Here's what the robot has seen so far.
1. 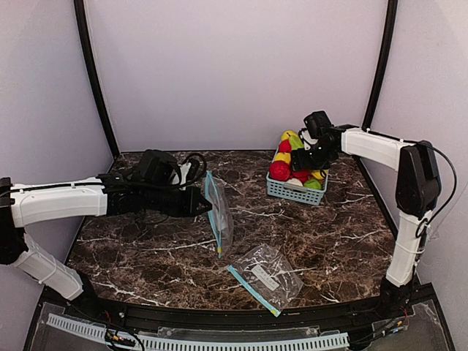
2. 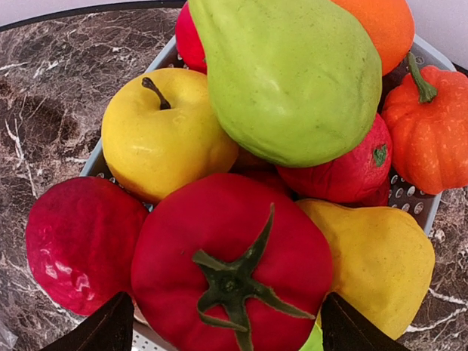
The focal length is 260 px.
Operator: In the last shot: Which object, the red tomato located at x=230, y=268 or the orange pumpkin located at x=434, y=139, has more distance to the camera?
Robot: orange pumpkin
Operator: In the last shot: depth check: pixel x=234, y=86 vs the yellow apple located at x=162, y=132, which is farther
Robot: yellow apple located at x=162, y=132
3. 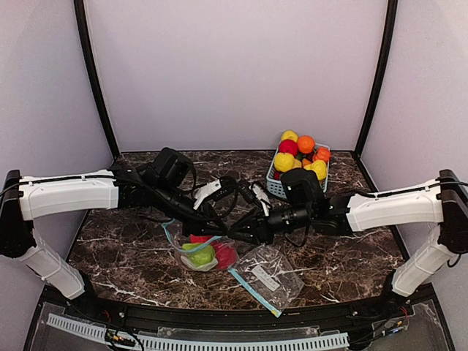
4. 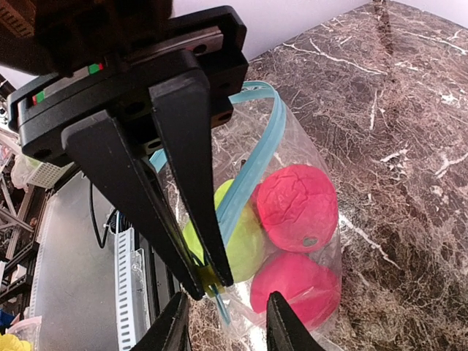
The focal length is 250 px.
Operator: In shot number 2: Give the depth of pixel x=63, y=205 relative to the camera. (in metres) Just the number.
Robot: 0.09
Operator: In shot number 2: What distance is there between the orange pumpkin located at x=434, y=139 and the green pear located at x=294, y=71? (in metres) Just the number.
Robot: 0.10
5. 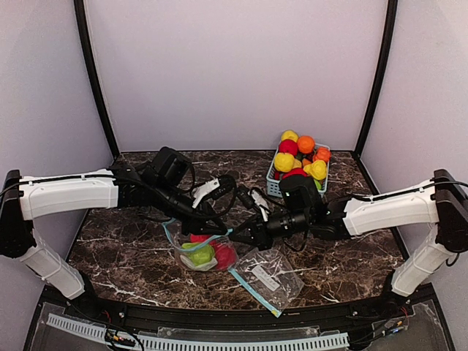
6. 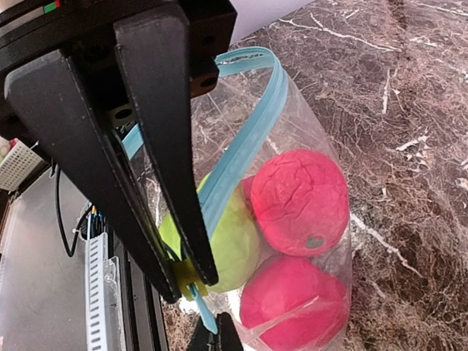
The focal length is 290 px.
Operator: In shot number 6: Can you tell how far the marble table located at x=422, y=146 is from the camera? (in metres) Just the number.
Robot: 0.25
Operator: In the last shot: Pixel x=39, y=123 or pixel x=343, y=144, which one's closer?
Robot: pixel x=39, y=123
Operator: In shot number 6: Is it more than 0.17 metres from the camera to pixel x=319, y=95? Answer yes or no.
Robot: yes
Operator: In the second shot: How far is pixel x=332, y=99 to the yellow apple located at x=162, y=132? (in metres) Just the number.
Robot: 0.07
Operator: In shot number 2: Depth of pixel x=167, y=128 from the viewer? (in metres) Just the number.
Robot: 0.10
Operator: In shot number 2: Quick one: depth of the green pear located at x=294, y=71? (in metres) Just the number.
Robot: 0.07
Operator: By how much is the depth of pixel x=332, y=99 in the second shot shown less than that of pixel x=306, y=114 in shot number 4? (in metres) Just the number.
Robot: 0.30
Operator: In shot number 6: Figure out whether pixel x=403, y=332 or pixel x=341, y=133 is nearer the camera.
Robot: pixel x=403, y=332
